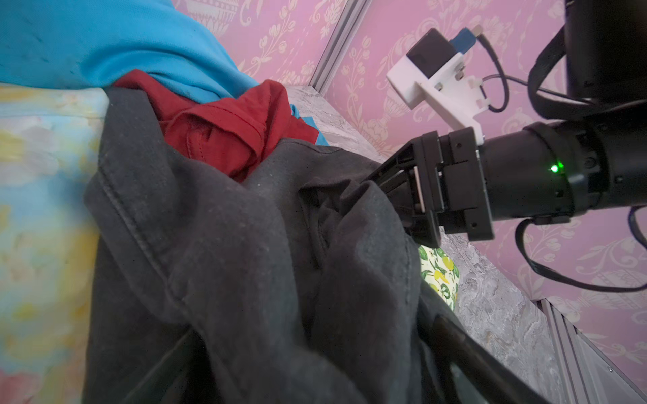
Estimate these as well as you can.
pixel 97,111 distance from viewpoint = 15 centimetres.
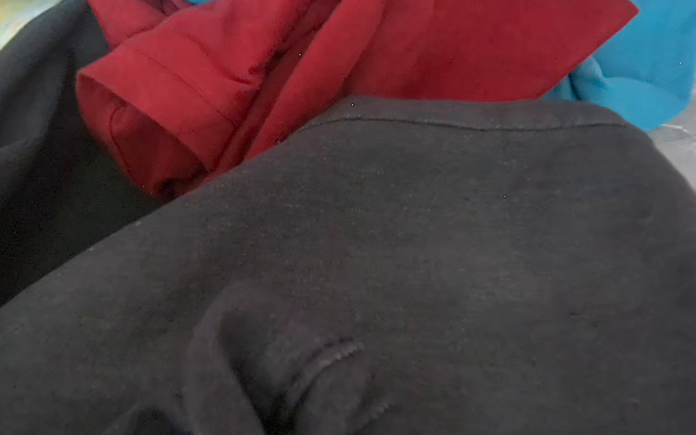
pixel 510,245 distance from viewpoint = 13 centimetres.
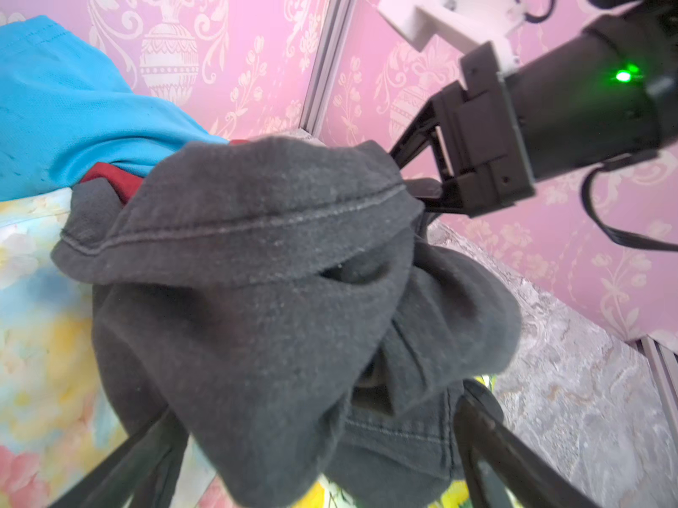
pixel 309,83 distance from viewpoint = 60 centimetres.
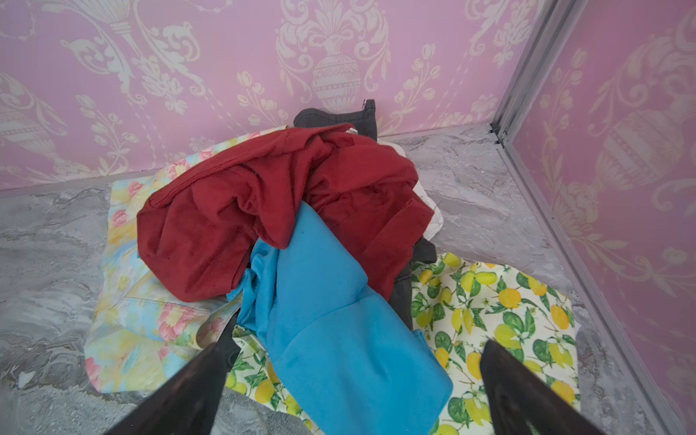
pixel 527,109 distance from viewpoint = 47 centimetres.
